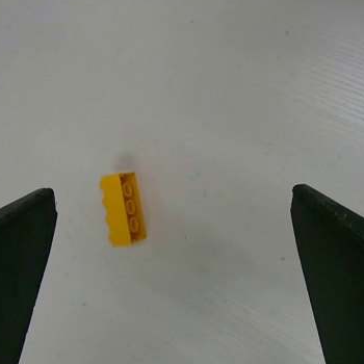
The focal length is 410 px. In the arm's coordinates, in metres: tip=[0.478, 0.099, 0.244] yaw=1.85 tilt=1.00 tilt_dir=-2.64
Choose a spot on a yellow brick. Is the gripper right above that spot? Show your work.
Yellow brick: at (124, 209)
Going straight down, the gripper lands at: (263, 185)
Error right in the picture ≈ -0.117 m
Error up in the picture ≈ -0.020 m
Picture right, in the arm's axes = (cos(yaw), sin(yaw)) = (cos(1.85), sin(1.85)) = (-0.276, 0.961)
Picture up, in the arm's axes = (-sin(yaw), cos(yaw)) = (-0.961, -0.276)
Move = error right * picture right + error up * picture up = -0.117 * (-0.276, 0.961) + (-0.020) * (-0.961, -0.276) = (0.052, -0.107) m
Goal = tip + move = (0.478, 0.099) + (0.052, -0.107) = (0.530, -0.008) m
Distance to move = sqrt(0.052^2 + (-0.107)^2) = 0.119 m
Lined up (within 0.02 m)? 0.119 >= 0.02, so no
